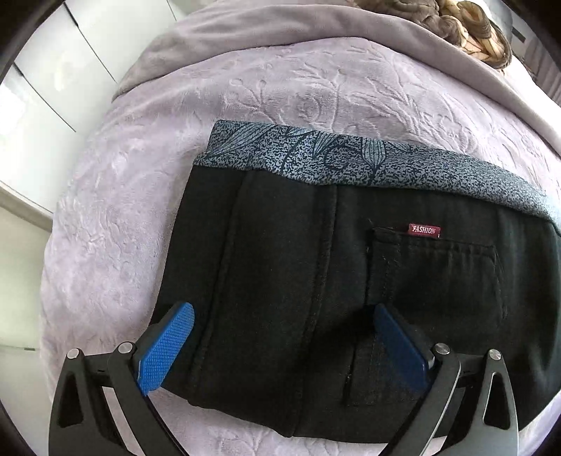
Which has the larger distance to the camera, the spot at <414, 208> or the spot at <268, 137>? the spot at <268, 137>
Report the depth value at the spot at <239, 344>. 4.0 in
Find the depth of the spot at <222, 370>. 3.8 in
